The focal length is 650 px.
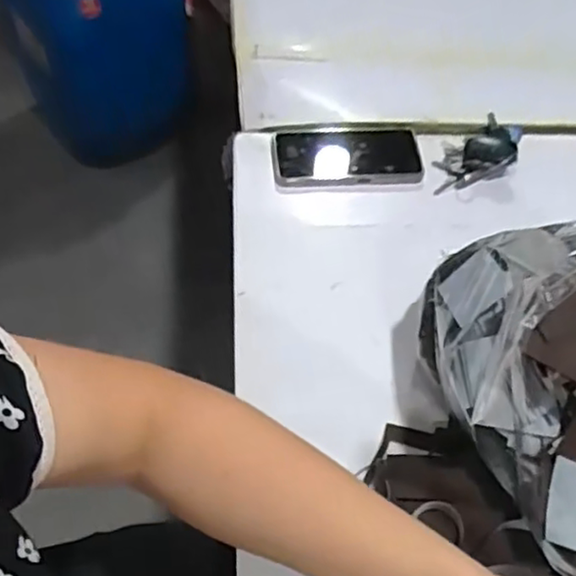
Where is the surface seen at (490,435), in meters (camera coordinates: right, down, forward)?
(0.162, 0.118, 0.505)

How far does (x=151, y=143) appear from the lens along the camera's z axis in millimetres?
1820

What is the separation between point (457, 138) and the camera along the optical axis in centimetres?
82.7

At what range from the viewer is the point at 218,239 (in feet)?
5.612

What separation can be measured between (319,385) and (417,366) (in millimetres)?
96

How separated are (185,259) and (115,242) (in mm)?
206

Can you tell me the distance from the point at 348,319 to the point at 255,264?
115 millimetres

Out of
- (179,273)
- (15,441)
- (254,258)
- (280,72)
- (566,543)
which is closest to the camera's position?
(15,441)

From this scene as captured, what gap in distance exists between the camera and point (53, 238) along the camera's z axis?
5.993ft

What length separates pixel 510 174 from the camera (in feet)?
2.594

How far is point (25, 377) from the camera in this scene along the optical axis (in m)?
0.298

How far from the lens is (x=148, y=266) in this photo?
1763 mm

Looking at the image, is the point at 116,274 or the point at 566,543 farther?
the point at 116,274

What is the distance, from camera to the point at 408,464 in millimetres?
525

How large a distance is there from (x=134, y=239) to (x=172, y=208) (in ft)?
0.422

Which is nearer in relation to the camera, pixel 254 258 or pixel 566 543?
pixel 566 543

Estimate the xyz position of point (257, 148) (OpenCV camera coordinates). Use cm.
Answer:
(-3.4, -15.1, 79.7)

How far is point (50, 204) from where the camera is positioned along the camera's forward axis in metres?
1.849

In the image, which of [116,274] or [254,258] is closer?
[254,258]

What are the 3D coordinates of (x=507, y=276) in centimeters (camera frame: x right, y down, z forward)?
(16.5, -0.6, 50.0)

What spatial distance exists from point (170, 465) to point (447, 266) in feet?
1.019

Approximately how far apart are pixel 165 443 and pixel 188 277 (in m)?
1.382

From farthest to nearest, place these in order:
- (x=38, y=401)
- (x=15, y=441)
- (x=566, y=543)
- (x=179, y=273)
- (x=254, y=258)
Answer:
(x=179, y=273), (x=254, y=258), (x=566, y=543), (x=38, y=401), (x=15, y=441)
